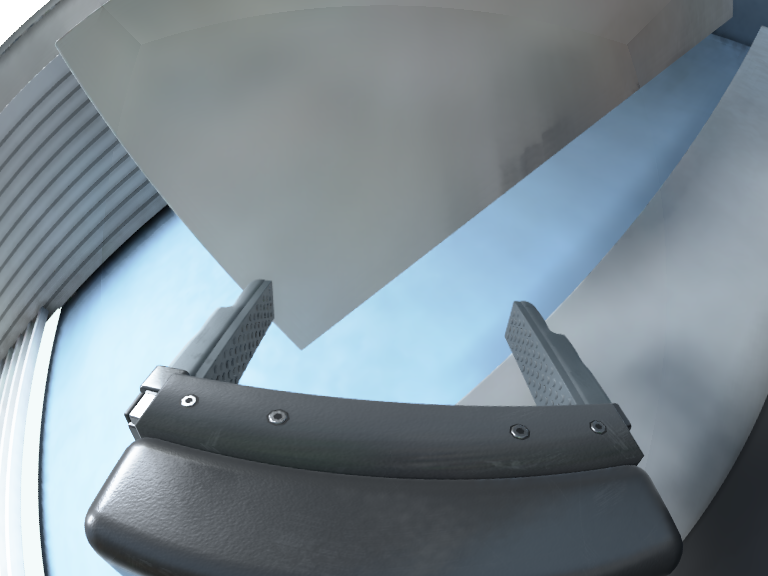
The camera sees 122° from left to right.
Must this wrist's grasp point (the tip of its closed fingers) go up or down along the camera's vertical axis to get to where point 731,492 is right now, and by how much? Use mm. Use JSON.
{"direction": "down", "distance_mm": 104}

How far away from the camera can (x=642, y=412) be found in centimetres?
18.1

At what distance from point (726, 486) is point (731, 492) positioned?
0.015 metres

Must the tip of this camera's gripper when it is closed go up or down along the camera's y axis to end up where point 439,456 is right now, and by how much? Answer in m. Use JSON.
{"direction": "down", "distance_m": 0.022}

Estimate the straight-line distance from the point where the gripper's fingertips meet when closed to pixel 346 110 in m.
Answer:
0.142

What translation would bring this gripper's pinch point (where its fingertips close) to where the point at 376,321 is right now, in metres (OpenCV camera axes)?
(-0.014, 0.033, 0.299)

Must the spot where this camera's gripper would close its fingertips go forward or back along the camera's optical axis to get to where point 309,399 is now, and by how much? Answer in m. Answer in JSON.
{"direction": "back", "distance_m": 0.090}

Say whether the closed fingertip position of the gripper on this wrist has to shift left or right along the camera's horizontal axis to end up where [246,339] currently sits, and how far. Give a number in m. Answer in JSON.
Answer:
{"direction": "left", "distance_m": 0.056}

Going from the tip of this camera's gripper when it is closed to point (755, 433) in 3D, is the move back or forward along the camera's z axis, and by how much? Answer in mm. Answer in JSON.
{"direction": "back", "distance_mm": 38}

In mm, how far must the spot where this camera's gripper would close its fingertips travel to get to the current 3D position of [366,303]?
325

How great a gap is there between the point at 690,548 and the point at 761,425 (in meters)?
0.093

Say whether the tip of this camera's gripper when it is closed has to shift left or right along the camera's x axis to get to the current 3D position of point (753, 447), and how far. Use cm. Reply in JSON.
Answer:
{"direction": "right", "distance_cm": 21.7}

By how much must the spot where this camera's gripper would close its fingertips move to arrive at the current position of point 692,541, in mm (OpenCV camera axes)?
(166, 129, -54)

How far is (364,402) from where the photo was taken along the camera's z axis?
0.075 m

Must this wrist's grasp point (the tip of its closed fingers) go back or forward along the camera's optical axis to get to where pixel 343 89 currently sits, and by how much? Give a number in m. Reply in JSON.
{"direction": "forward", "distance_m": 0.045}

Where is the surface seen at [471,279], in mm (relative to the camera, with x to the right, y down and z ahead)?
(113, -11, 454)

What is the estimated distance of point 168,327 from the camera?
616 millimetres

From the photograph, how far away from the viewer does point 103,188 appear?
0.853 metres

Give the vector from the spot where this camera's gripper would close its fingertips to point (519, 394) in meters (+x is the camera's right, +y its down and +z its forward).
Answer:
(0.087, 0.061, 0.059)
